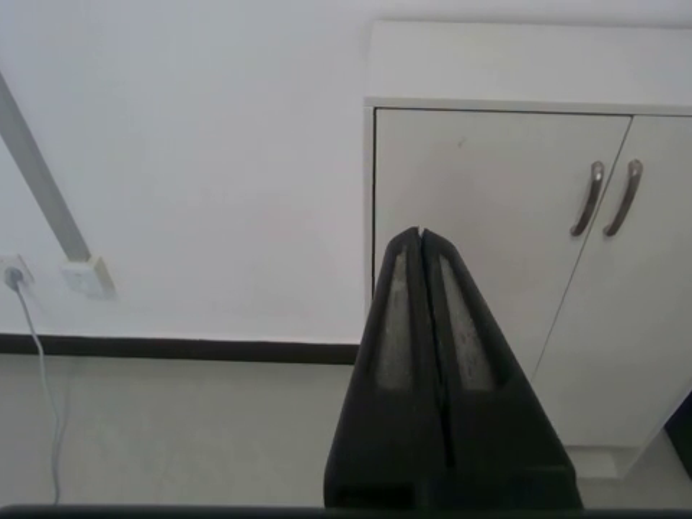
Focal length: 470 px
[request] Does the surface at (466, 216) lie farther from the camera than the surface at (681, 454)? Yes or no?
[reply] No.
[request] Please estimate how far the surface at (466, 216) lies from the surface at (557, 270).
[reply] 5.1 in.
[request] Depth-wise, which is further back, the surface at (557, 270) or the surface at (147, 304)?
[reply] The surface at (147, 304).
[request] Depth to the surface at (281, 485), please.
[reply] 32.9 in.
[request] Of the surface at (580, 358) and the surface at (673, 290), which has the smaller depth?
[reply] The surface at (673, 290).
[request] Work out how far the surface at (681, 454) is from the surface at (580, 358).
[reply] 17.7 in.
